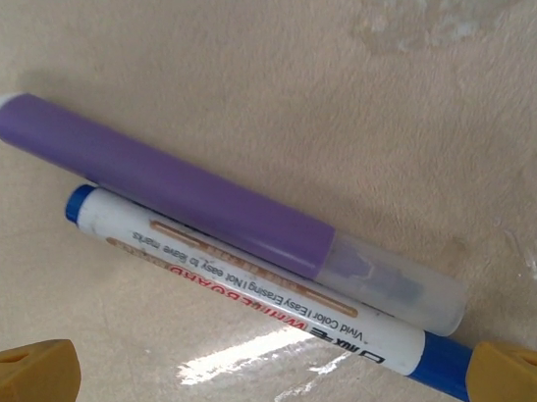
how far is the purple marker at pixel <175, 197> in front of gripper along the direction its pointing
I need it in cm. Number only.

2.1

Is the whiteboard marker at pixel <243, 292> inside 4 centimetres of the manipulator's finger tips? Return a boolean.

True

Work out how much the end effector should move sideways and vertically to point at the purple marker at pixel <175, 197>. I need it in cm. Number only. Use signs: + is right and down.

[-2.5, -3.4]

